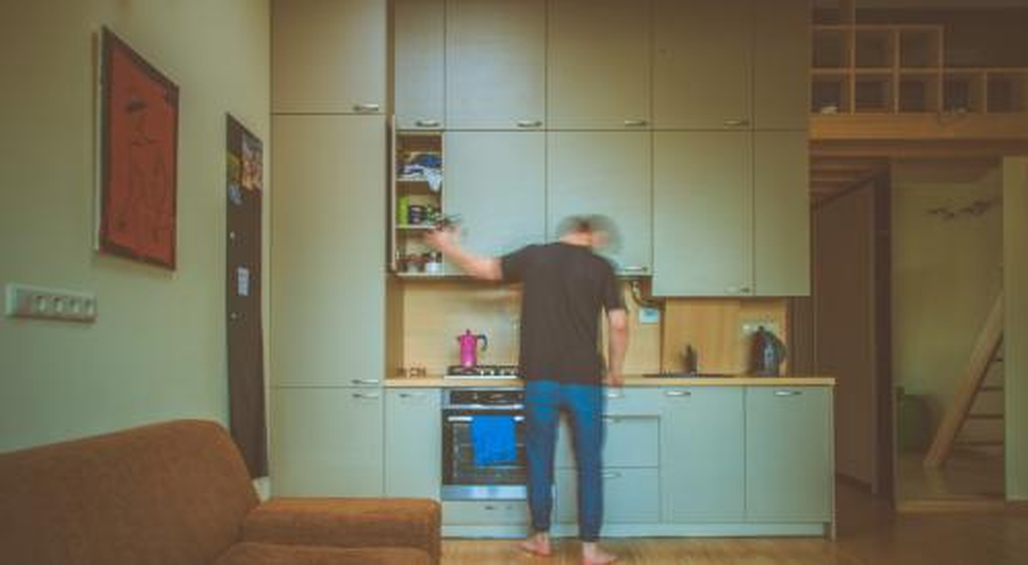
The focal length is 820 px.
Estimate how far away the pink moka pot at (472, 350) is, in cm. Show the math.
Edges: (468, 328), (468, 368)
Real size ≈ 22.8 cm
Size in the image = 368 − 328 = 40 px
Distance from the camera = focal length × real size / size in the image = 820 × 22.8 / 40 = 467.4 cm
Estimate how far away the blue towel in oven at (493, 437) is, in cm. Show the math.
Edges: (492, 415), (492, 465)
Real size ≈ 26.1 cm
Size in the image = 465 − 415 = 50 px
Distance from the camera = focal length × real size / size in the image = 820 × 26.1 / 50 = 428.0 cm
